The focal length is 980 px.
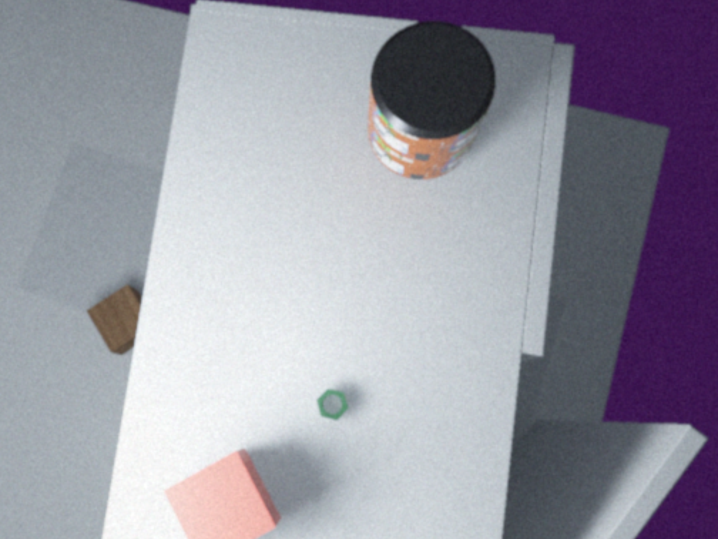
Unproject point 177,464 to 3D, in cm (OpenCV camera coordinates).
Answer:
(-12.3, 13.2, 65.6)

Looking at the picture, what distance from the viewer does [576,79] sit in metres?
2.167

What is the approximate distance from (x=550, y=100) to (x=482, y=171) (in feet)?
0.228

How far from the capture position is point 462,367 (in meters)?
0.667

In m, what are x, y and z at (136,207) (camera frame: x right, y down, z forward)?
(-0.287, -0.080, 1.237)

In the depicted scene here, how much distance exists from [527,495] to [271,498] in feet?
1.216

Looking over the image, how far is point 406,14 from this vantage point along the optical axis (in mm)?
2187

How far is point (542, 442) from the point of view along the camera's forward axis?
1.067 meters

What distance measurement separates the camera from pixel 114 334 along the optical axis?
1.154 meters

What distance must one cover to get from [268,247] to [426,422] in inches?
6.29

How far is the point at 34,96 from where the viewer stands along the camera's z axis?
1258mm

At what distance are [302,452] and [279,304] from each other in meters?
0.101

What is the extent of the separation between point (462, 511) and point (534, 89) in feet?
0.958

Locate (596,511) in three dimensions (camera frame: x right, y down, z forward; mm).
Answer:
(165, 170, 715)

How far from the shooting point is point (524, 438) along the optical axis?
3.864 ft

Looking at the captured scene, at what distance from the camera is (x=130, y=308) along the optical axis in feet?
3.800

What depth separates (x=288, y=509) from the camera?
65.3 cm
